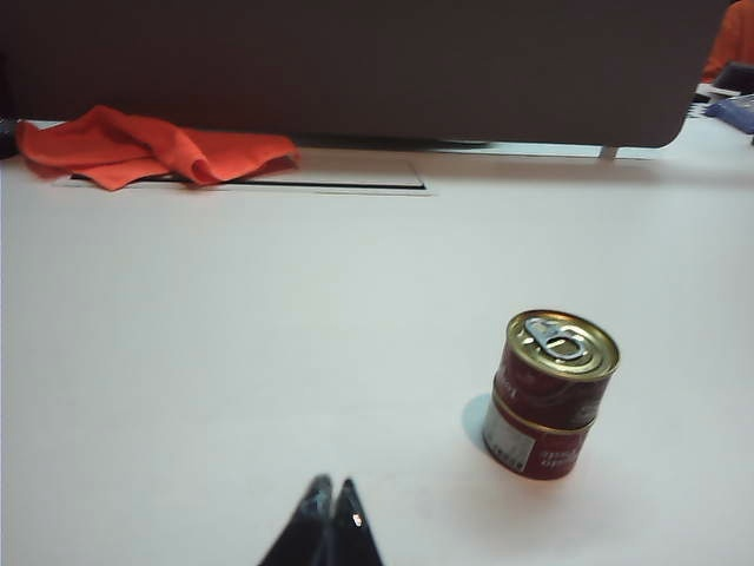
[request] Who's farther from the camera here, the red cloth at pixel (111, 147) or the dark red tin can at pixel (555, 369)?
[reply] The red cloth.
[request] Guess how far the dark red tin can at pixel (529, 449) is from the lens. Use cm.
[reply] 26.9 cm or so.
